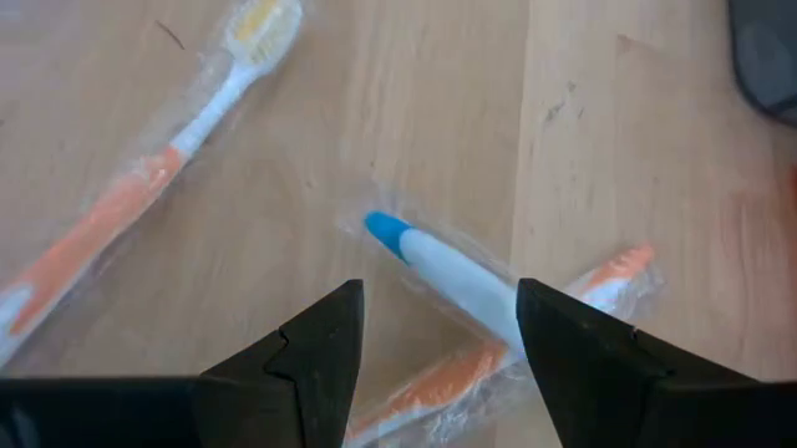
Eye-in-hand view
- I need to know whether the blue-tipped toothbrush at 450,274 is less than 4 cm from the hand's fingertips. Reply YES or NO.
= YES
